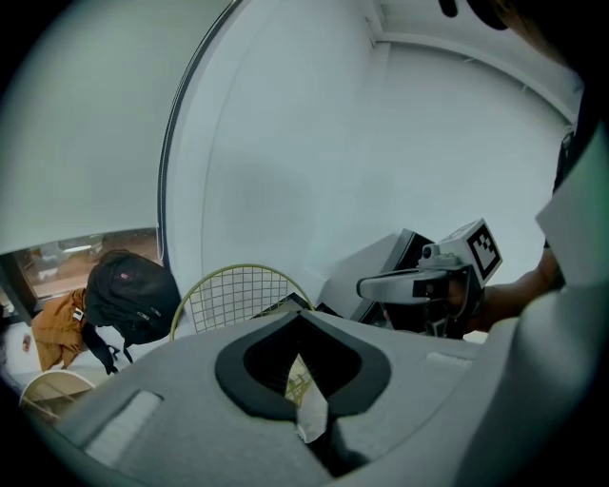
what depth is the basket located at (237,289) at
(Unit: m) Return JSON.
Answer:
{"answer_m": 0.713}
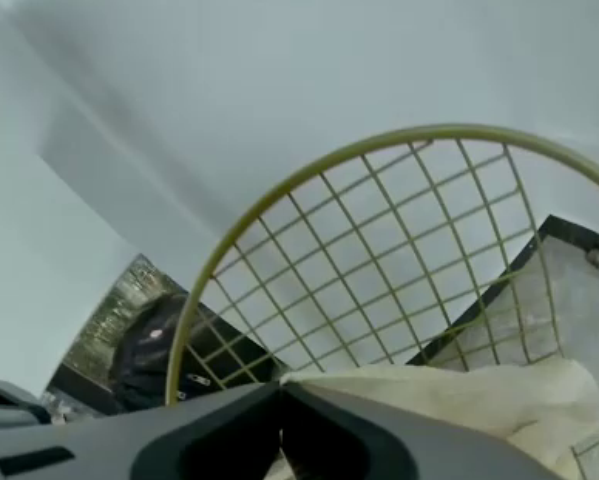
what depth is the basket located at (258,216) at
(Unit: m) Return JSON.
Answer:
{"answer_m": 0.235}
